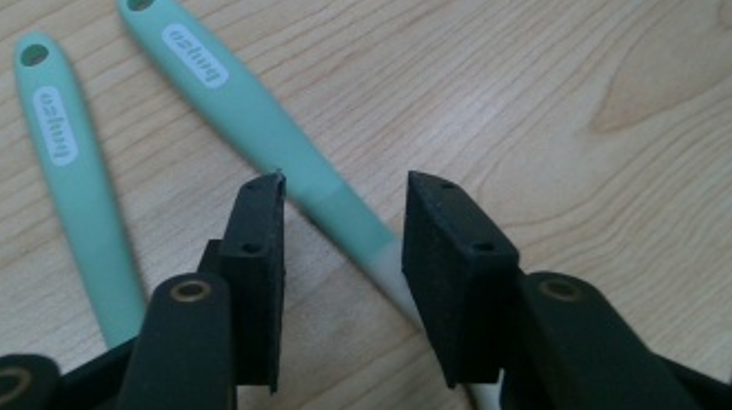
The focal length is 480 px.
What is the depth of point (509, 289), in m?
0.071
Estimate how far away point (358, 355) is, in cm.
11.1
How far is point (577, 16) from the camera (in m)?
0.143
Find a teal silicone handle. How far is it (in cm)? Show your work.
Position in the image: (47, 89)
Endpoints: (52, 196), (107, 178)
Apparent span = √((107 - 52)² + (196 - 178)²) = 58 px
Real span ≈ 1.4 cm
Distance = focal length × real span / apparent span = 480 × 1.4 / 58 = 11.6 cm
